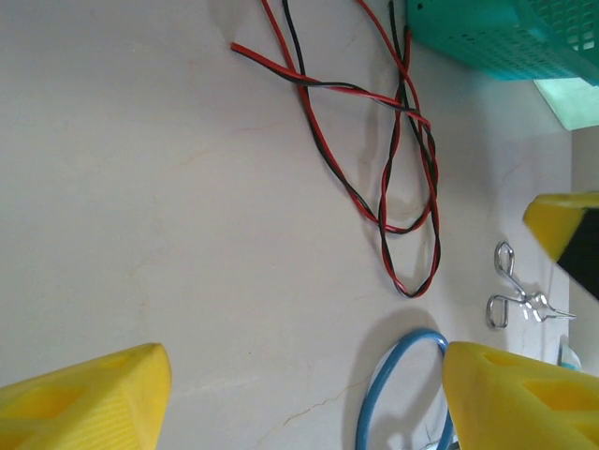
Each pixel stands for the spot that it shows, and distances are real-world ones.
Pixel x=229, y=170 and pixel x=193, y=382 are 5 inches apart.
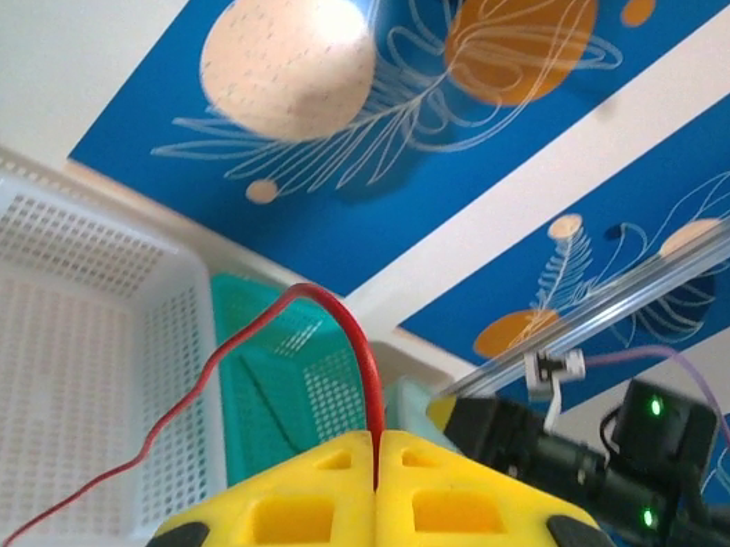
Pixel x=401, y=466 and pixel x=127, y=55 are 21 inches apart.
